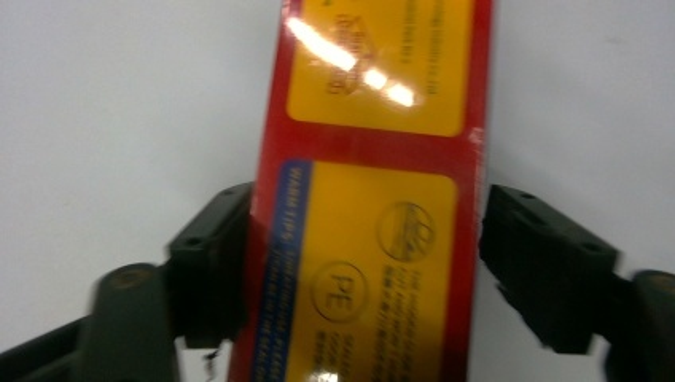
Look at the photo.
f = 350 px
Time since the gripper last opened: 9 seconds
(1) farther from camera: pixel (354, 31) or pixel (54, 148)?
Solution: pixel (54, 148)
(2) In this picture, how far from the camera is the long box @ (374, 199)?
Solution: 0.08 m
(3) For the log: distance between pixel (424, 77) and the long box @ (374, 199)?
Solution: 0.03 m
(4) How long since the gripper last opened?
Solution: The gripper last opened 9 seconds ago.
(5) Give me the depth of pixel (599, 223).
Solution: 0.14 m
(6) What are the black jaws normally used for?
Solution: Gripping and holding objects
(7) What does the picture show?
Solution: A shiny red item with yellow printed panels and a blue strip sits between two black gripper jaws over a pale grey surface.
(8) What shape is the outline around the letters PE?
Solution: A circle
